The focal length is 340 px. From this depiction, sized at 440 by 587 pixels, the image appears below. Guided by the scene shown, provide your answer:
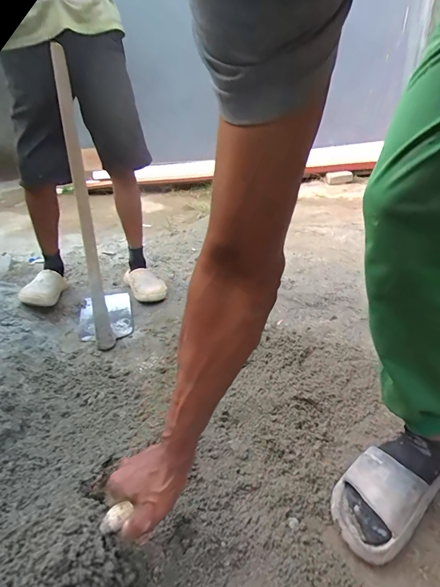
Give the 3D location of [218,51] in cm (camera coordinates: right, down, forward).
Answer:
(-0.1, -14.8, 20.7)

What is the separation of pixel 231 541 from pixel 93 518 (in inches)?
8.63

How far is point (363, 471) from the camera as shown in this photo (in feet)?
1.90

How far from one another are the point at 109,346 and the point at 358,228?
4.983 feet

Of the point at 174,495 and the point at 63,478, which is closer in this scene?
the point at 174,495

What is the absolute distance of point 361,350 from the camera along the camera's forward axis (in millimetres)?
936

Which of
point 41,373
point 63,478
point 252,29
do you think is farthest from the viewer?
point 41,373

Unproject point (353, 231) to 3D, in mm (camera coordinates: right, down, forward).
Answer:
(750, -348, 1901)

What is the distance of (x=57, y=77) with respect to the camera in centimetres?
90.0

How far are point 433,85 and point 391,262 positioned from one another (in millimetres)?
211

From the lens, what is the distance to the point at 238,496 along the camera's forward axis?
1.964 feet

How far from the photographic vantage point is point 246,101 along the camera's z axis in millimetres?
228

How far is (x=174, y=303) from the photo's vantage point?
1.27 meters

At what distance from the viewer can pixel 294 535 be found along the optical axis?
53.9cm

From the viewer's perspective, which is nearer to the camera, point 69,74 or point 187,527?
point 187,527

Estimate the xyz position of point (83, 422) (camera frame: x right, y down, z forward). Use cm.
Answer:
(-30.8, 29.0, 75.9)

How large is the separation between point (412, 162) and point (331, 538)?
56.5 centimetres

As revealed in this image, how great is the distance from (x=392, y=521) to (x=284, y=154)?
556 millimetres

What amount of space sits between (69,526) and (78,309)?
0.91 metres

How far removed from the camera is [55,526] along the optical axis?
1.460 ft

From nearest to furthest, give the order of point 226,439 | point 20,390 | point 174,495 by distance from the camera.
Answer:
point 174,495
point 226,439
point 20,390

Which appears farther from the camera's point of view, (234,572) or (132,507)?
(234,572)

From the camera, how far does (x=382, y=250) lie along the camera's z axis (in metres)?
0.44
